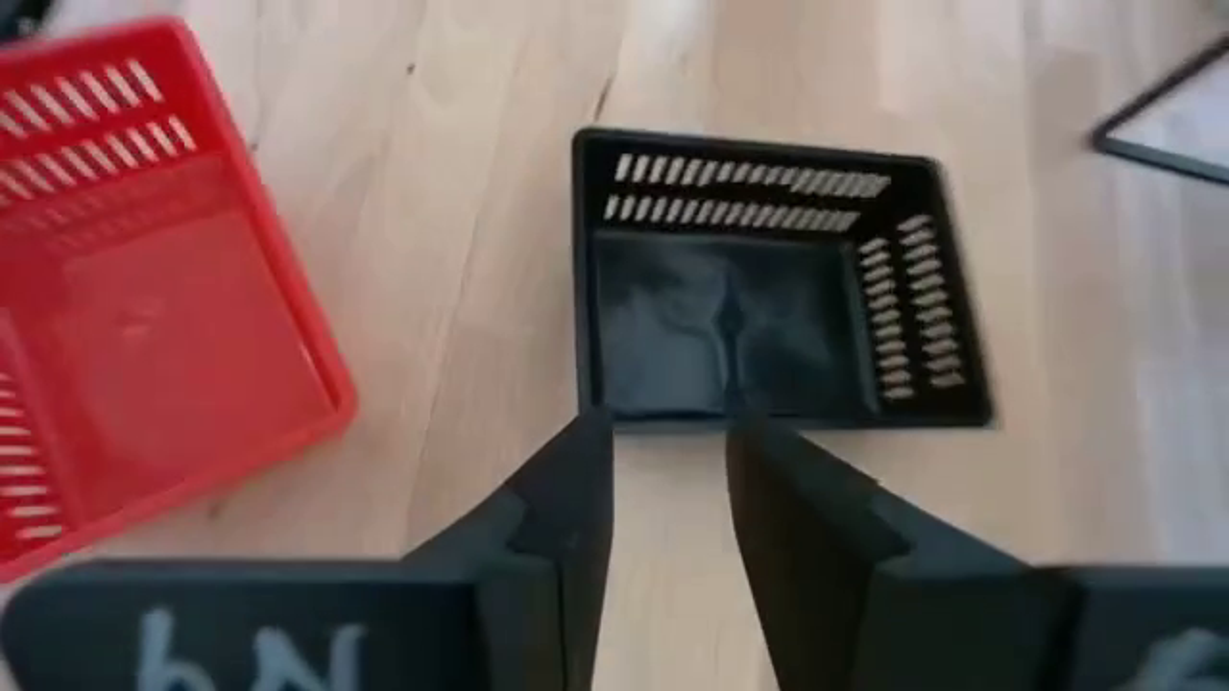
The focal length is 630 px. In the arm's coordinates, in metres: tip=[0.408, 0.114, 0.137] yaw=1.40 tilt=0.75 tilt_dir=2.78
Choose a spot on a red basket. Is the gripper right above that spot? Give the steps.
Red basket: pixel (135, 288)
Where the gripper would land: (578, 525)
Offset right in the picture ≈ -0.165 m
Offset up in the picture ≈ 0.077 m
Picture right, in the arm's axes = (cos(yaw), sin(yaw)) = (cos(1.40), sin(1.40)) = (0.170, 0.985)
Picture up, in the arm's axes = (-sin(yaw), cos(yaw)) = (-0.985, 0.170)
Move = offset right × picture right + offset up × picture up = -0.165 × (0.170, 0.985) + 0.077 × (-0.985, 0.170) = (-0.104, -0.149) m
Goal = tip + move = (0.408, 0.114) + (-0.104, -0.149) = (0.304, -0.035) m
Length of the move = √((-0.104)² + (-0.149)²) = 0.182 m
Lined up (within 0.02 m)? 0.182 ≥ 0.02, so no
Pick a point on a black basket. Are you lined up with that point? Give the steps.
Black basket: pixel (769, 309)
Where the gripper would land: (578, 525)
Offset right in the picture ≈ 0.083 m
Offset up in the picture ≈ 0.095 m
Picture right, in the arm's axes = (cos(yaw), sin(yaw)) = (cos(1.40), sin(1.40)) = (0.170, 0.985)
Picture up, in the arm's axes = (-sin(yaw), cos(yaw)) = (-0.985, 0.170)
Move = offset right × picture right + offset up × picture up = 0.083 × (0.170, 0.985) + 0.095 × (-0.985, 0.170) = (-0.079, 0.098) m
Goal = tip + move = (0.408, 0.114) + (-0.079, 0.098) = (0.329, 0.212) m
Length of the move = √((-0.079)² + 0.098²) = 0.126 m
Lined up (within 0.02 m)? 0.126 ≥ 0.02, so no
